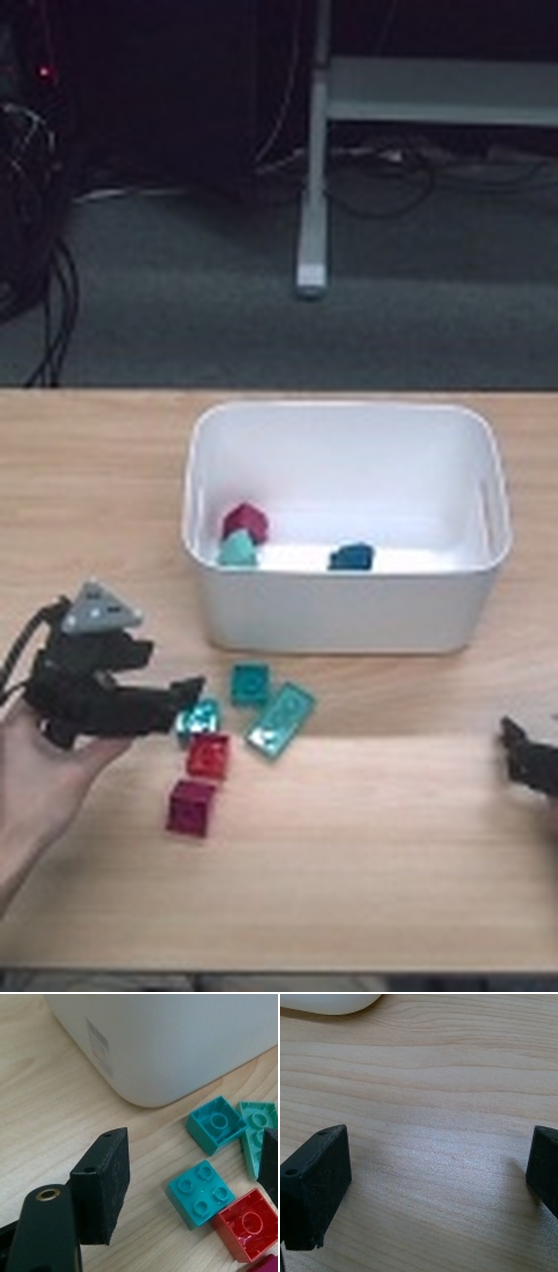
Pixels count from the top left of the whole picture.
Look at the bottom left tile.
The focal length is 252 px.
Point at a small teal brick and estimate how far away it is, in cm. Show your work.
Pixel: (215, 1125)
Opposite edges: (194, 1138), (235, 1111)
Size in pixels = √((235 - 194)² + (1138 - 1111)²) = 49 px
Real size ≈ 3.7 cm
Distance from the camera = focal length · real size / size in pixels = 252 · 3.7 / 49 = 19.0 cm
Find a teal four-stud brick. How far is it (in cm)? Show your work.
Pixel: (199, 1195)
Opposite edges: (177, 1210), (220, 1177)
Size in pixels = √((220 - 177)² + (1210 - 1177)²) = 54 px
Real size ≈ 3.5 cm
Distance from the camera = focal length · real size / size in pixels = 252 · 3.5 / 54 = 16.3 cm
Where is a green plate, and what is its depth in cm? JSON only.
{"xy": [257, 1133], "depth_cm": 19.1}
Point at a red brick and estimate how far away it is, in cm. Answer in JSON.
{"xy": [249, 1222], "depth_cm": 15.5}
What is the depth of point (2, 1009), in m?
0.230
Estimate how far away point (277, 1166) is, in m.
0.090
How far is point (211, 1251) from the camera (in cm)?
15.9
